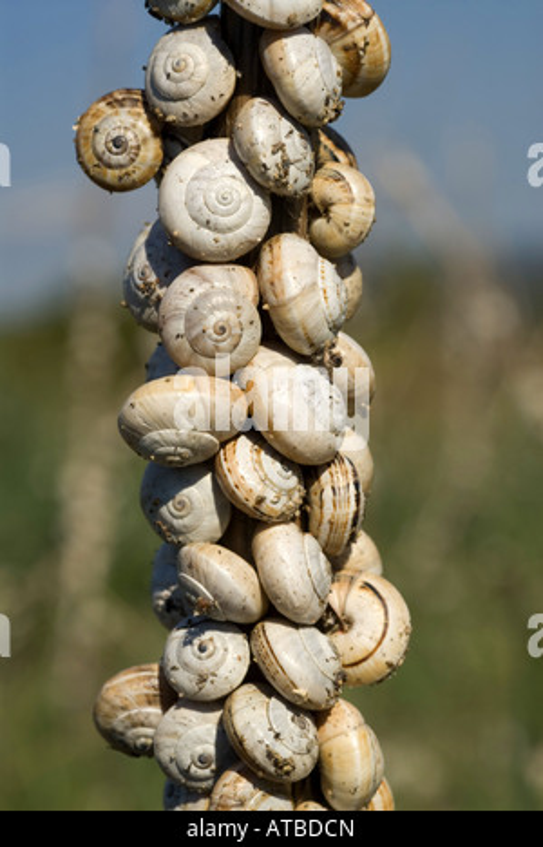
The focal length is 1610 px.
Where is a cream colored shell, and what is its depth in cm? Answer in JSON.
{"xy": [214, 203], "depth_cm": 20.3}
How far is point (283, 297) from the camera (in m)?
0.205
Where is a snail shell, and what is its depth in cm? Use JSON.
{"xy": [181, 418], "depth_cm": 20.3}
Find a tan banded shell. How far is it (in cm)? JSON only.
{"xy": [120, 142], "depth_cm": 21.1}
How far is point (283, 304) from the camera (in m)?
0.206
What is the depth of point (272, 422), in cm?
20.3
